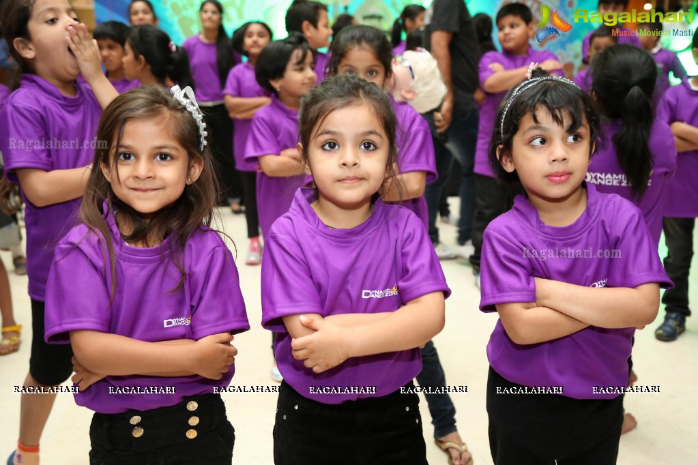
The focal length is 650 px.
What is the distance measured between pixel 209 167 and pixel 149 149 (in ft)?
0.54

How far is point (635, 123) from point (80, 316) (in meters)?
1.57

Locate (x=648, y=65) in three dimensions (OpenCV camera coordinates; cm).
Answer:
(87, -48, 189)

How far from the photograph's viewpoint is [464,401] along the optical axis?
2.39 meters

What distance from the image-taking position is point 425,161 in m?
1.98

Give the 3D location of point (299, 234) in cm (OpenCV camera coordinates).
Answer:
(-10, 0, 133)

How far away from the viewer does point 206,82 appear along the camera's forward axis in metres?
4.87

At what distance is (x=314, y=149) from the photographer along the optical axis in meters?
1.37

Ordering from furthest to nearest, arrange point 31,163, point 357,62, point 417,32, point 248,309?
point 417,32
point 248,309
point 357,62
point 31,163

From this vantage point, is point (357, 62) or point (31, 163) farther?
point (357, 62)

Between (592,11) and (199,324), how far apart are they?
213 inches

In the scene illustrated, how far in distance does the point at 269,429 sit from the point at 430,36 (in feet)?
7.66

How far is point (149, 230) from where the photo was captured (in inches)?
53.4

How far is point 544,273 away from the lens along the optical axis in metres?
1.35

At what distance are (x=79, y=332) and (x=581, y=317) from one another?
97 cm

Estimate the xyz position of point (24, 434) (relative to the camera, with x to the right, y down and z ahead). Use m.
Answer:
(-0.94, 0.59, 1.88)

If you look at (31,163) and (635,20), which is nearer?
(31,163)

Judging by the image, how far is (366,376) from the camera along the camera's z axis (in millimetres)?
1334

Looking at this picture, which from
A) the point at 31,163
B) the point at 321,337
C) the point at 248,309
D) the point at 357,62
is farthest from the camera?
the point at 248,309

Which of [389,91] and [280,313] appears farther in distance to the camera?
[389,91]

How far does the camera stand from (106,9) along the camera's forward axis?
6.00m

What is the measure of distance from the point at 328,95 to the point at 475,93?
2.56 m

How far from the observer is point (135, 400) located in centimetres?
131
